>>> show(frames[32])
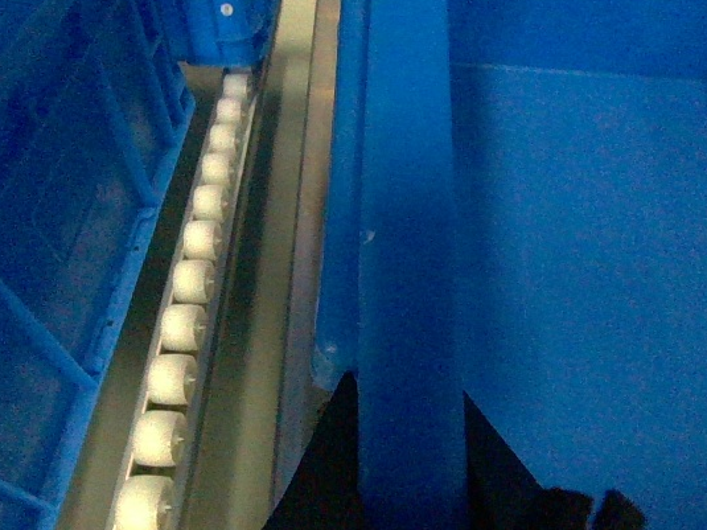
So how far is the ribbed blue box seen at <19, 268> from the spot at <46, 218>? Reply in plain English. I'd say 34 millimetres.
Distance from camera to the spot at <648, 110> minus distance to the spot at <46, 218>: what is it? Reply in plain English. It's 62 millimetres deeper.
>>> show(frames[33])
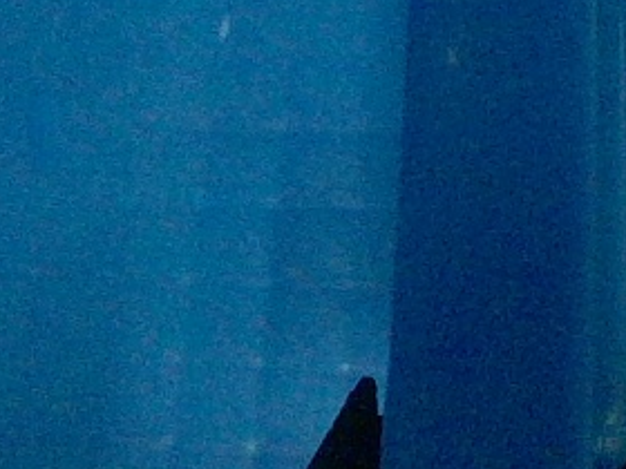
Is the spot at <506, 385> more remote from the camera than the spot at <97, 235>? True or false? false
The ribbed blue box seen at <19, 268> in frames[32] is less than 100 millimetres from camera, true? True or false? false
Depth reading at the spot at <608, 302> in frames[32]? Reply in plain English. 255 millimetres or so.
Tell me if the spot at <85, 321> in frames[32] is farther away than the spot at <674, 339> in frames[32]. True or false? true
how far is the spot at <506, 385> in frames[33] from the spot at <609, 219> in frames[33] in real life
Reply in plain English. 15 millimetres or so.
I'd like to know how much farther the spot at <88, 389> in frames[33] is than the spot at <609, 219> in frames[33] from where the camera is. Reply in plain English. That's about 162 millimetres.
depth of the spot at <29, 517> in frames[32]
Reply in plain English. That's 251 millimetres.
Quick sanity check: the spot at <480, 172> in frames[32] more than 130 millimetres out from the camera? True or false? true
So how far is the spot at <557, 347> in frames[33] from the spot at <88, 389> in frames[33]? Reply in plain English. I get 181 millimetres.
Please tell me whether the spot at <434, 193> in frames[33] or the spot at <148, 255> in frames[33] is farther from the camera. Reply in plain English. the spot at <148, 255> in frames[33]
